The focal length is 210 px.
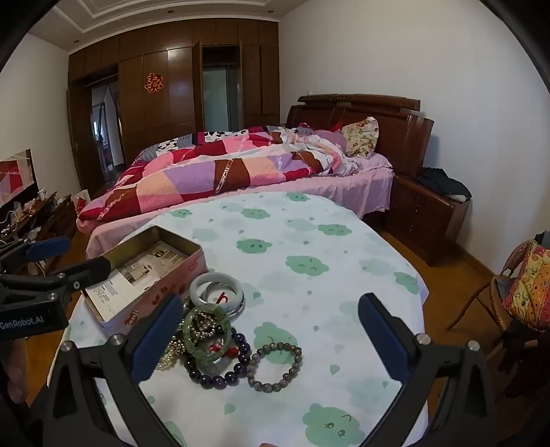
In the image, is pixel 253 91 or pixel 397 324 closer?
pixel 397 324

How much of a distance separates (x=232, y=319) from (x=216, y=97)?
4.210m

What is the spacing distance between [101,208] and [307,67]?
115.52 inches

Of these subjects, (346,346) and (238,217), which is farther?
(238,217)

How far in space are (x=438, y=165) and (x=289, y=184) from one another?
48.31 inches

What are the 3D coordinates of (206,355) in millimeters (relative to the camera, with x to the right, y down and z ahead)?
(-70, 135, 201)

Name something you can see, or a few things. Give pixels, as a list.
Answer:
- grey bead bracelet (275,364)
- dark purple bead bracelet (220,375)
- green bangle (206,330)

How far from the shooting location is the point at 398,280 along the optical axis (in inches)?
11.11

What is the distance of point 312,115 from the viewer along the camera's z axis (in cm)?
218.3

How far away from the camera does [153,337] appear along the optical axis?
2.83 inches

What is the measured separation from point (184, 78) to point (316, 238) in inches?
132.73

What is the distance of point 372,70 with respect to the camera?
4.520 ft

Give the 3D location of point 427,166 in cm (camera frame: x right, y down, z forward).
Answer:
(127.0, -54.7, 126.1)

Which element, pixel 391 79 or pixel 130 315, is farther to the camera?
pixel 391 79

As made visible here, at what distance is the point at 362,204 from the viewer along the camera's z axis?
1263 millimetres

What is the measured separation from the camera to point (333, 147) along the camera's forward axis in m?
1.288

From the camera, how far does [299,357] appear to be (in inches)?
7.81

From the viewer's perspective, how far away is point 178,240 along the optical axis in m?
0.353
